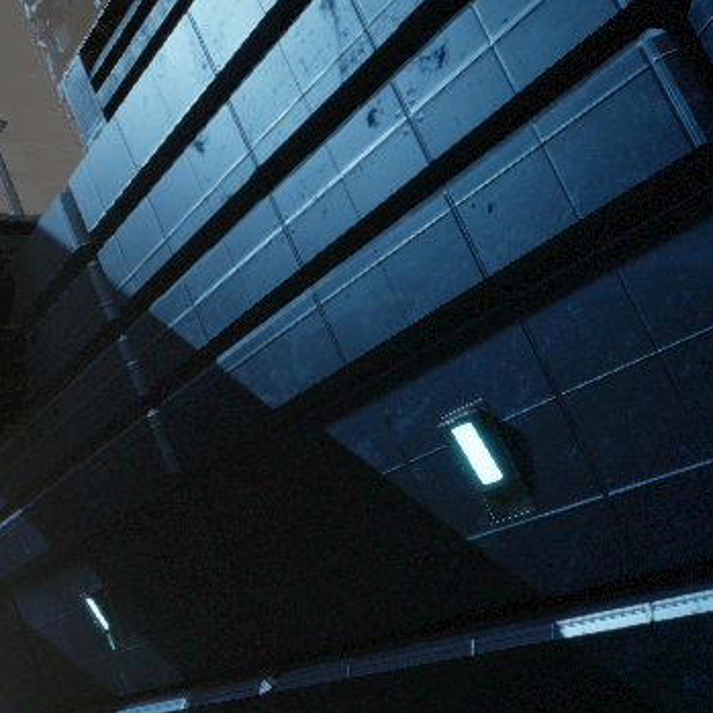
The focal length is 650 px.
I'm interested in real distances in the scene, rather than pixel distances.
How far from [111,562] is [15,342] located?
312cm

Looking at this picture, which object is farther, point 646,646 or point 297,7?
point 297,7

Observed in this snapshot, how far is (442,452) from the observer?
518 centimetres

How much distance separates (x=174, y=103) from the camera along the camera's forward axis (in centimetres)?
633

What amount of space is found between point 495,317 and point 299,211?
6.29ft

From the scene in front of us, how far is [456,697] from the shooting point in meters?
5.17

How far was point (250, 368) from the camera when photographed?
6193 mm

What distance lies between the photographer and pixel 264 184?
19.3ft

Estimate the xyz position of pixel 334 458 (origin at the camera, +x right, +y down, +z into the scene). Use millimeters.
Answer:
(-182, 936, 5965)

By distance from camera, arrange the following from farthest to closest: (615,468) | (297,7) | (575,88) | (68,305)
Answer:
(68,305) > (297,7) > (615,468) > (575,88)

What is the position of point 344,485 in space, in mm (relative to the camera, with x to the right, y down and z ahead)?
(-89, 1174, 5928)

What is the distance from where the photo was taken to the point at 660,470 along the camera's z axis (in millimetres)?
4094

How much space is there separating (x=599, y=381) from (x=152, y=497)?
18.6 feet

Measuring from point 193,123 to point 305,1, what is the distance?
5.31ft

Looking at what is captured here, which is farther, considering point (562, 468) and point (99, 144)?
point (99, 144)

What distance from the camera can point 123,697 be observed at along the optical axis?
31.7 feet

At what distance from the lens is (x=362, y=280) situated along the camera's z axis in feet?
17.0

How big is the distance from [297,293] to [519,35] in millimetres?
2797

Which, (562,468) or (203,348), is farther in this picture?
(203,348)

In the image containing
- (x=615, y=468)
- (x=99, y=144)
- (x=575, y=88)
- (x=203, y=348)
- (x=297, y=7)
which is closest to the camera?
(x=575, y=88)

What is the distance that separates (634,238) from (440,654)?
11.8 ft

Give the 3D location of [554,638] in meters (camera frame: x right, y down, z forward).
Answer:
(1.43, 2.02, 4.53)

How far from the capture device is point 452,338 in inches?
196
